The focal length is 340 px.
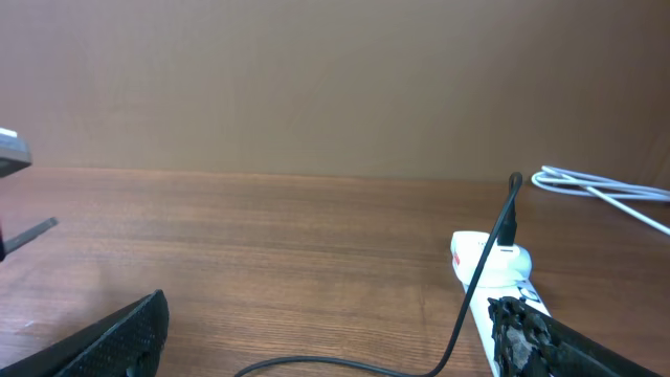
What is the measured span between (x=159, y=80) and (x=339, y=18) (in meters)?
0.329

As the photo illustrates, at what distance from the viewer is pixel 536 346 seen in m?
0.076

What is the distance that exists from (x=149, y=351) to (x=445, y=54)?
1.863 feet

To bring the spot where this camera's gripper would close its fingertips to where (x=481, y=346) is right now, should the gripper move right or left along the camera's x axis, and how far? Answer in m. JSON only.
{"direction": "right", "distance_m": 0.135}

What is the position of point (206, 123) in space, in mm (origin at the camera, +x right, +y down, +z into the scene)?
(-228, -118, 619)

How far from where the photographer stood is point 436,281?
382mm

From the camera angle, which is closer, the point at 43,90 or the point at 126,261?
the point at 126,261

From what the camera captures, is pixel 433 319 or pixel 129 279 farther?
pixel 129 279

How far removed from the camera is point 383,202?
21.66 inches

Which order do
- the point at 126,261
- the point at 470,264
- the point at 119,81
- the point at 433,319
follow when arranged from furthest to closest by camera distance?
the point at 119,81, the point at 126,261, the point at 470,264, the point at 433,319

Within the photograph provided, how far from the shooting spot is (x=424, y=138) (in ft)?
1.976

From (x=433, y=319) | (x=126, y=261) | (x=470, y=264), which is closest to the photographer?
(x=433, y=319)

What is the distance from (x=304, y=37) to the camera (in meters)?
0.543

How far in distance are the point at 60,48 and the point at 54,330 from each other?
1.654 ft

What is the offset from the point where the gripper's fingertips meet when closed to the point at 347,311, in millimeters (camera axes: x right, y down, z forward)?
(16, 89, 246)

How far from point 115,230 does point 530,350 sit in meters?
0.526

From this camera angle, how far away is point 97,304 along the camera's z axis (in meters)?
0.347

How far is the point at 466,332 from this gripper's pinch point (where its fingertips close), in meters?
0.277

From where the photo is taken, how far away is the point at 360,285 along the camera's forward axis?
1.233 feet

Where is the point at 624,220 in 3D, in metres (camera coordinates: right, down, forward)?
(0.440, 0.049, 0.505)

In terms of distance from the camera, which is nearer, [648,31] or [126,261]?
[126,261]

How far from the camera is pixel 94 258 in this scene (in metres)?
0.415

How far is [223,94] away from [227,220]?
0.769 feet

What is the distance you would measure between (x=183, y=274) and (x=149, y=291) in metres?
0.038

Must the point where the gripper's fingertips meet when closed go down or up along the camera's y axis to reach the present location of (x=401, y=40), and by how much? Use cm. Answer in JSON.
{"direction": "up", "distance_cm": 26.8}

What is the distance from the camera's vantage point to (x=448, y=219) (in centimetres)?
50.4

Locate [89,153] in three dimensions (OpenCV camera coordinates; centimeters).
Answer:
(-47.9, -6.8, 66.6)
